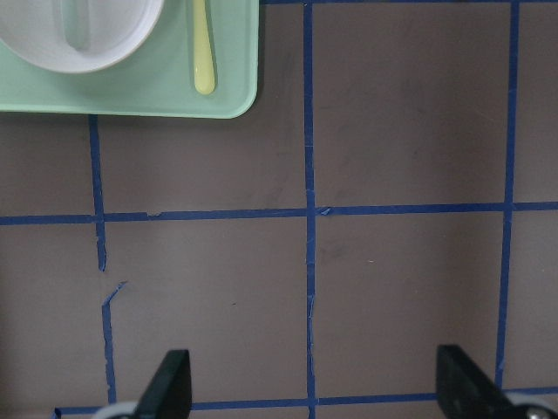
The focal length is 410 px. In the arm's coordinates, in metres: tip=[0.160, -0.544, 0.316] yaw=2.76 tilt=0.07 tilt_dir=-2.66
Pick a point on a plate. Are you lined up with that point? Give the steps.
Plate: pixel (61, 35)
Spot straight below the gripper: (281, 245)
Offset right in the image ≈ -0.234 m
Offset up in the image ≈ 0.238 m
Image right, in the arm's axes = (cos(yaw), sin(yaw)) = (cos(2.76), sin(2.76)) = (-0.928, 0.372)
Image up, in the arm's axes = (-sin(yaw), cos(yaw)) = (-0.372, -0.928)
Move = offset right × image right + offset up × image up = -0.234 × (-0.928, 0.372) + 0.238 × (-0.372, -0.928) = (0.129, -0.308) m
Goal = tip + move = (0.160, -0.544) + (0.129, -0.308) = (0.289, -0.852) m
Length of the move = √(0.129² + (-0.308)²) = 0.334 m
Lined up (within 0.02 m)? 0.334 ≥ 0.02, so no
